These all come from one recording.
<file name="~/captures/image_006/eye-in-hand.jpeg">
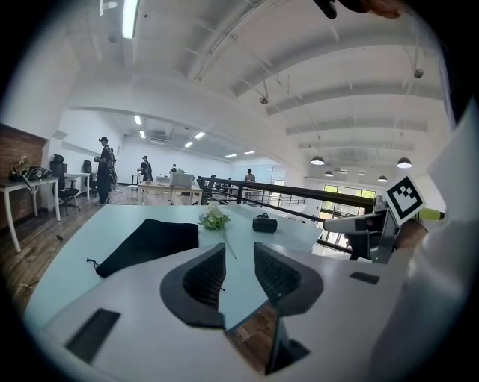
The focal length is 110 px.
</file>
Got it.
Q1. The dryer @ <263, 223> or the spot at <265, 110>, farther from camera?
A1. The spot at <265, 110>, by depth.

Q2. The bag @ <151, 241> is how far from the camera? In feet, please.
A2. Maybe 0.9 ft.

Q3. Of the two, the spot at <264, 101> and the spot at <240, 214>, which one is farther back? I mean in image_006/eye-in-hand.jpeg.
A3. Looks like the spot at <264, 101>.

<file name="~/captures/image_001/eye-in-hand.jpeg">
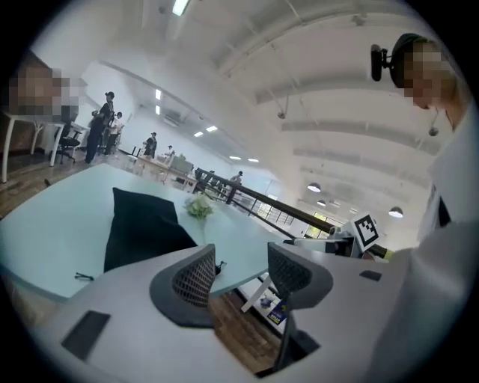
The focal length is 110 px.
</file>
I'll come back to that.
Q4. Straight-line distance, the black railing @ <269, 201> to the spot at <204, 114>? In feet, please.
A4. Around 7.9 ft.

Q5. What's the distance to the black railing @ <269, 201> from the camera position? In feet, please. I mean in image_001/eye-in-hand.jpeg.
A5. That's 3.6 ft.

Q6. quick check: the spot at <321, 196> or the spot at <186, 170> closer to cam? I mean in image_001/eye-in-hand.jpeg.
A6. Closer: the spot at <186, 170>

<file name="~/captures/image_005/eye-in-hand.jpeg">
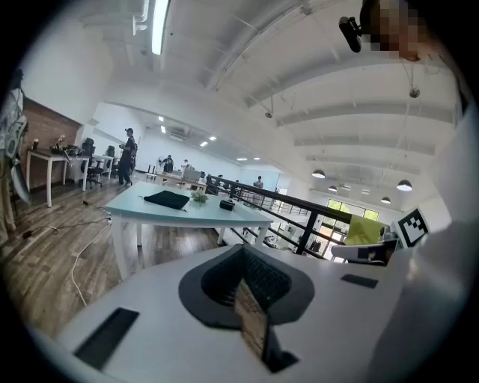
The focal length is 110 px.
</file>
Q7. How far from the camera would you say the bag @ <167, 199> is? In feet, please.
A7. It's about 2.3 ft away.

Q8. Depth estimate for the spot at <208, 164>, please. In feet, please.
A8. Its depth is about 20.0 ft.

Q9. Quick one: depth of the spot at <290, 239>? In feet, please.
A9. The camera is 3.3 ft from the spot at <290, 239>.

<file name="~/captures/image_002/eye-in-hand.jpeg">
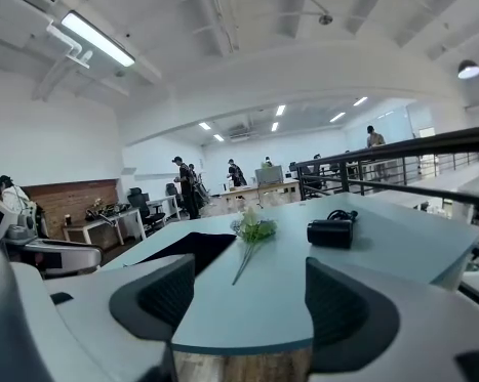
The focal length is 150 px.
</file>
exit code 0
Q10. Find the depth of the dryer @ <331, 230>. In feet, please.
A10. Estimated at 1.2 ft.

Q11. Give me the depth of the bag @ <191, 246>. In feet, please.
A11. The bag @ <191, 246> sits about 1.8 ft away.

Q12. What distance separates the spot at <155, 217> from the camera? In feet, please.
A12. Maybe 10.4 ft.

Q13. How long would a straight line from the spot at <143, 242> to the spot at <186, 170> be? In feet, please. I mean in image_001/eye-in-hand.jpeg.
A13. About 7.1 ft, straight-line.

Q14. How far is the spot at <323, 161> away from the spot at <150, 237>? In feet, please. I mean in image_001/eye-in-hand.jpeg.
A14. Estimated: 18.6 ft.

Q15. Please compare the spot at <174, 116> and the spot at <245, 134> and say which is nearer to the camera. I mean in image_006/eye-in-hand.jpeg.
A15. The spot at <174, 116> is closer.

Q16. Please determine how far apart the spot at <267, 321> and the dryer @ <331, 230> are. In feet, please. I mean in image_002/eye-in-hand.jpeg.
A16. About 0.9 ft, straight-line.

